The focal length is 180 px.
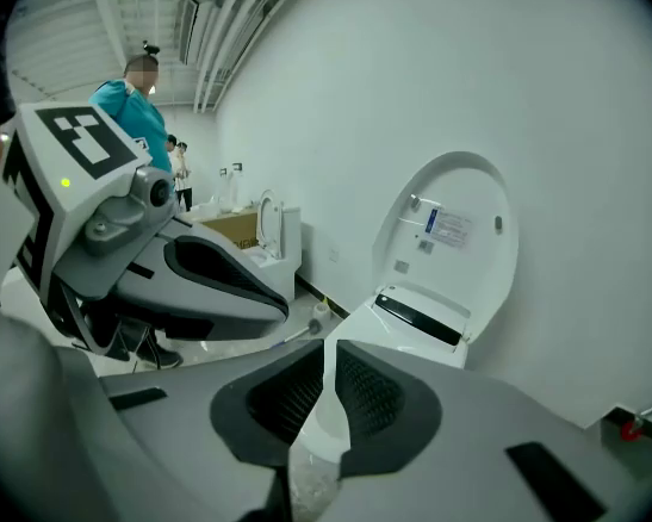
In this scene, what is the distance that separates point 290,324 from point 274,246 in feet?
1.79

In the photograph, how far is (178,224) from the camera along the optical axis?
0.11 metres

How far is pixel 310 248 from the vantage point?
1298mm

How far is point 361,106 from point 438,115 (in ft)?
1.26

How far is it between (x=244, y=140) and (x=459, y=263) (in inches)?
97.38

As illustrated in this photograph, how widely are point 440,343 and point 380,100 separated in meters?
0.96

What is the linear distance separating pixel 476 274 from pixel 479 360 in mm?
405

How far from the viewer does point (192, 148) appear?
3.04m

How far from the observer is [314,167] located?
1.05m

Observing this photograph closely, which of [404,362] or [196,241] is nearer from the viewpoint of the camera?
[404,362]

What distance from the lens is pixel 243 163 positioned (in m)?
1.98

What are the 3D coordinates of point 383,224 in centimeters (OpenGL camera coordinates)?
(19.3, 12.3, -58.6)

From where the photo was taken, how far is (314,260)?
51.17 inches

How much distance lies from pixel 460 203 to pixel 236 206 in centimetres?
155.1

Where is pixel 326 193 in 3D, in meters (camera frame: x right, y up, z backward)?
(-0.002, 0.398, -1.028)

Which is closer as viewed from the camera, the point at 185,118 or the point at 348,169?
the point at 348,169

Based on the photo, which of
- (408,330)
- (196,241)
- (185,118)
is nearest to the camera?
(196,241)

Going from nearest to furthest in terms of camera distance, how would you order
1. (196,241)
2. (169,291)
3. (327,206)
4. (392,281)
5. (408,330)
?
1. (169,291)
2. (196,241)
3. (408,330)
4. (392,281)
5. (327,206)

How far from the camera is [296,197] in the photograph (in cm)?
127.8

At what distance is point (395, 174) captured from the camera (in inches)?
26.17

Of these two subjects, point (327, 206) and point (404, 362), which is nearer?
point (404, 362)

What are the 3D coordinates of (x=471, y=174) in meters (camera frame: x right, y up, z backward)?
(0.434, 0.256, -0.416)

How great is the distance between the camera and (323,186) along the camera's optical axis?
102.7cm
